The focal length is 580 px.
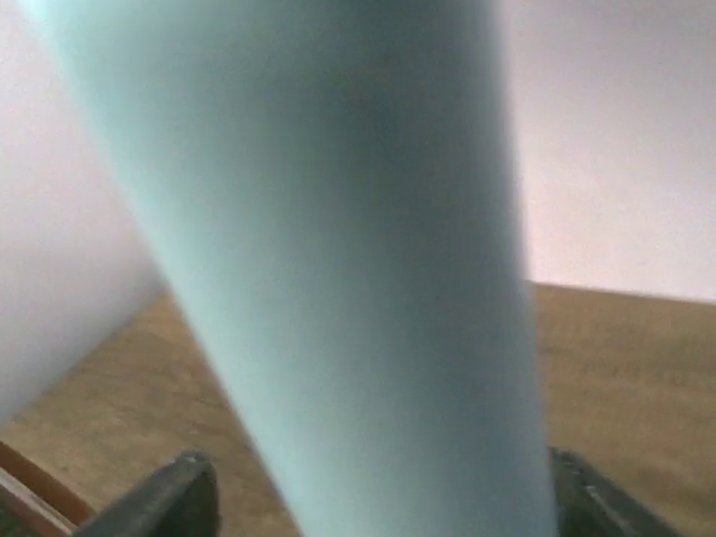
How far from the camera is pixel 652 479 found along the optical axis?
35.6 centimetres

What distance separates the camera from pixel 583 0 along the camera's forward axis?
1.296 feet

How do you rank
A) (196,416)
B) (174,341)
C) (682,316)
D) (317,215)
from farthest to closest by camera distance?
(174,341) → (196,416) → (682,316) → (317,215)

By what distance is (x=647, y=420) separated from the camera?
392 mm

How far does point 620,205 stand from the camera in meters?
0.466

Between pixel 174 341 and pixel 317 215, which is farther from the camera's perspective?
pixel 174 341

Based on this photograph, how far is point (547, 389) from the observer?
0.437 m

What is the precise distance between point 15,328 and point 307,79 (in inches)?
28.04

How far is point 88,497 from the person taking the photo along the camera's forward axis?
0.464 m

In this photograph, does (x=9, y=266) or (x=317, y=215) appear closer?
(x=317, y=215)

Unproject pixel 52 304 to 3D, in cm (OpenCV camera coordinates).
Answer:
(-35.5, 4.2, 67.3)

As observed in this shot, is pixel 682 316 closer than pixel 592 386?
No

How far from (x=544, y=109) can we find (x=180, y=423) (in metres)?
0.405

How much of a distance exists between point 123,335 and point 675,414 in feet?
1.807

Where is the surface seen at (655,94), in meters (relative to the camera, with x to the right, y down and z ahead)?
(0.211, -0.123, 0.405)

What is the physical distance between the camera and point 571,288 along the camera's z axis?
0.528m

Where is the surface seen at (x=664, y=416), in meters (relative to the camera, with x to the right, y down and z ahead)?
(0.212, 0.102, 0.391)

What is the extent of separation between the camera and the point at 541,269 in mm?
541

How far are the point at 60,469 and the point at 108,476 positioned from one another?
57mm

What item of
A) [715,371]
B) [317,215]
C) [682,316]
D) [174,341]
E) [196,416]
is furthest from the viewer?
[174,341]

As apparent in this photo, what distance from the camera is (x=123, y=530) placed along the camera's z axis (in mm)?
65

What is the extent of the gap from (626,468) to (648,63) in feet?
0.899

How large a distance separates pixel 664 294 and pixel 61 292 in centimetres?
64.0
